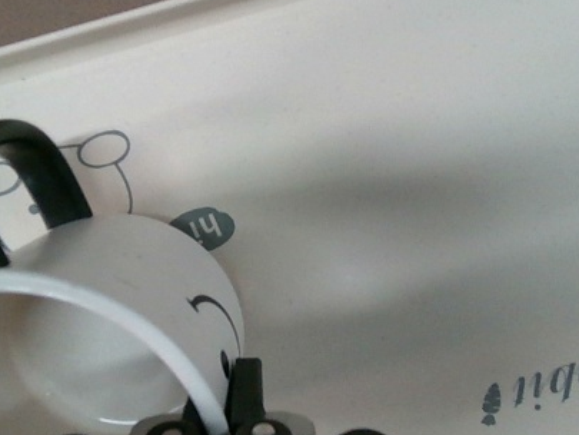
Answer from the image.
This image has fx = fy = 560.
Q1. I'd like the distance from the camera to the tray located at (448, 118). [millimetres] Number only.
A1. 201

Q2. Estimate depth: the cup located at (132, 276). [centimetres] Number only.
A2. 13.1

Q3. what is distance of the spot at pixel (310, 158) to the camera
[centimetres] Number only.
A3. 20.1

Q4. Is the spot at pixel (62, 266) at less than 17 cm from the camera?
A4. Yes

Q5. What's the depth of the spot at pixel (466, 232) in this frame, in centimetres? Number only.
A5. 21.0

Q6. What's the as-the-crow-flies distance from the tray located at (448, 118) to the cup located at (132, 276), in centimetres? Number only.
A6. 12.8

